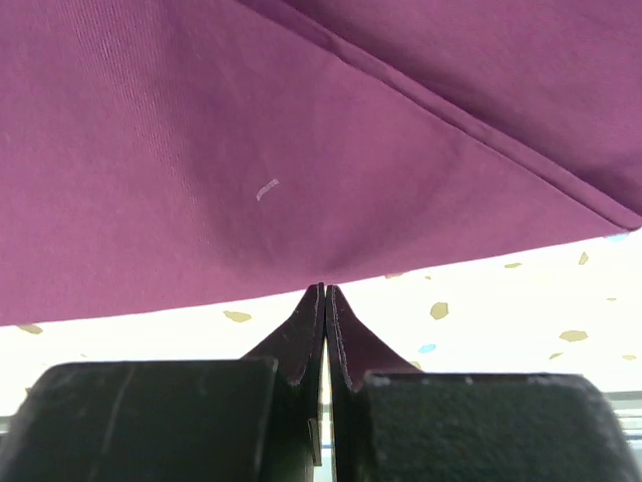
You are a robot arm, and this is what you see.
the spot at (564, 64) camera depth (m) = 0.134
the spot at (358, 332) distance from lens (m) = 0.097
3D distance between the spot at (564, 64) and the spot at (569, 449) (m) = 0.145
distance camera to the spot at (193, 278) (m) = 0.165
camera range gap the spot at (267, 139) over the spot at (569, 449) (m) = 0.110
